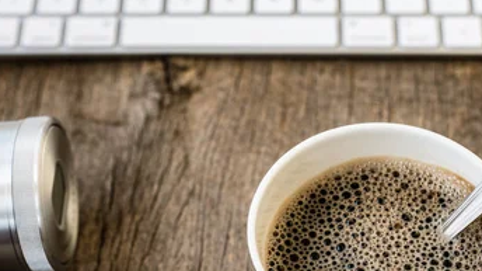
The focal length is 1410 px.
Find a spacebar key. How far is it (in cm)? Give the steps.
Location: (227, 32)
Edges: (121, 32), (336, 32)
Size in pixels = 336 - 121 = 215 px
True size ≈ 9.5 cm
Depth = focal length * true size / size in pixels = 1410 * 9.5 / 215 = 62.3 cm
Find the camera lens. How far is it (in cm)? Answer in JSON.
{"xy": [17, 197], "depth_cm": 53.8}
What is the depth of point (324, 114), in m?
0.61
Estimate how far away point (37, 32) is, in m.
0.62
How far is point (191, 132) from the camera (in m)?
0.61
